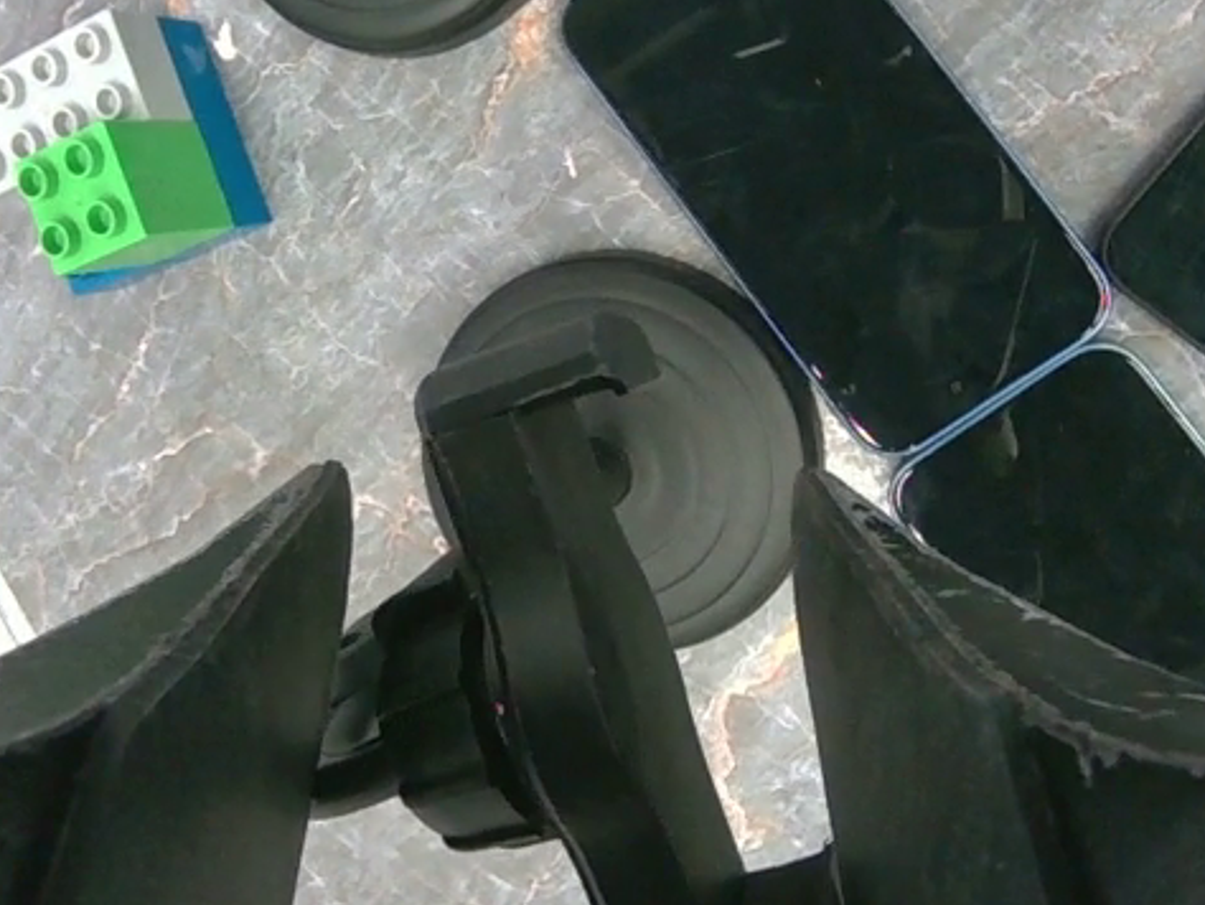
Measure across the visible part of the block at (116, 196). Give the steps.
Physical size ≈ 4.8 cm
Opposite edges: (35, 227), (209, 161)
Size in the image = √((209 - 35)² + (227 - 161)²) = 186 px
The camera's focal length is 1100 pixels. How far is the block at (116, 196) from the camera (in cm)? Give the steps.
Depth = focal length · physical size / size in the image = 1100 · 4.8 / 186 = 28.4 cm
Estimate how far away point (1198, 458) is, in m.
0.26
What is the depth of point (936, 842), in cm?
8.6
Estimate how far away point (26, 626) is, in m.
0.39
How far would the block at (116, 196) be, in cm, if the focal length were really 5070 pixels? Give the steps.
Depth = focal length · physical size / size in the image = 5070 · 4.8 / 186 = 130.8 cm
